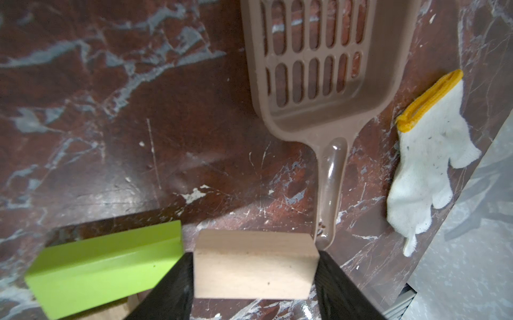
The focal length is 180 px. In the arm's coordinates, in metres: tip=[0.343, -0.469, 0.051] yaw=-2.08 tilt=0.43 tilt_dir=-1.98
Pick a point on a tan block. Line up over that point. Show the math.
Tan block: pixel (250, 250)
Spot straight below the gripper: (255, 260)
Gap right in the image ≈ -0.005 m
Gap up in the image ≈ 0.015 m
Image right, in the arm's axes = (cos(yaw), sin(yaw)) = (cos(-2.08), sin(-2.08)) = (-0.487, -0.873)
Image up, in the arm's axes = (-sin(yaw), cos(yaw)) = (0.873, -0.487)
Move = gap right · image right + gap up · image up = -0.005 · (-0.487, -0.873) + 0.015 · (0.873, -0.487) = (0.016, -0.003) m
Target = tip + move = (0.343, -0.469) + (0.016, -0.003) = (0.359, -0.472) m
Distance to move = √(0.016² + (-0.003)²) = 0.016 m
Lined up already (within 0.02 m)? 0.016 < 0.02, so yes
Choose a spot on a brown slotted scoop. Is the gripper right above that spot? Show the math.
Brown slotted scoop: pixel (319, 83)
Spot straight below the gripper: (255, 260)
Gap right in the image ≈ 0.056 m
Gap up in the image ≈ 0.080 m
Image right, in the arm's axes = (cos(yaw), sin(yaw)) = (cos(-2.08), sin(-2.08)) = (-0.487, -0.873)
Image up, in the arm's axes = (-sin(yaw), cos(yaw)) = (0.873, -0.487)
Move = gap right · image right + gap up · image up = 0.056 · (-0.487, -0.873) + 0.080 · (0.873, -0.487) = (0.043, -0.088) m
Target = tip + move = (0.343, -0.469) + (0.043, -0.088) = (0.386, -0.557) m
Distance to move = √(0.043² + (-0.088)²) = 0.098 m
Lined up (within 0.02 m)? 0.098 ≥ 0.02, so no
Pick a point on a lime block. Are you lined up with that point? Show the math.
Lime block: pixel (106, 266)
Spot straight below the gripper: (255, 260)
Gap right in the image ≈ -0.068 m
Gap up in the image ≈ 0.008 m (measured parallel to the ground, though from here the point appears below the landing spot)
Image right, in the arm's axes = (cos(yaw), sin(yaw)) = (cos(-2.08), sin(-2.08)) = (-0.487, -0.873)
Image up, in the arm's axes = (-sin(yaw), cos(yaw)) = (0.873, -0.487)
Move = gap right · image right + gap up · image up = -0.068 · (-0.487, -0.873) + 0.008 · (0.873, -0.487) = (0.040, 0.055) m
Target = tip + move = (0.343, -0.469) + (0.040, 0.055) = (0.383, -0.414) m
Distance to move = √(0.040² + 0.055²) = 0.068 m
Lined up (within 0.02 m)? 0.068 ≥ 0.02, so no
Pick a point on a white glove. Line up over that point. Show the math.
White glove: pixel (433, 155)
Spot straight below the gripper: (255, 260)
Gap right in the image ≈ 0.201 m
Gap up in the image ≈ 0.014 m
Image right, in the arm's axes = (cos(yaw), sin(yaw)) = (cos(-2.08), sin(-2.08)) = (-0.487, -0.873)
Image up, in the arm's axes = (-sin(yaw), cos(yaw)) = (0.873, -0.487)
Move = gap right · image right + gap up · image up = 0.201 · (-0.487, -0.873) + 0.014 · (0.873, -0.487) = (-0.086, -0.182) m
Target = tip + move = (0.343, -0.469) + (-0.086, -0.182) = (0.257, -0.651) m
Distance to move = √((-0.086)² + (-0.182)²) = 0.201 m
Lined up already (within 0.02 m)? 0.201 ≥ 0.02, so no
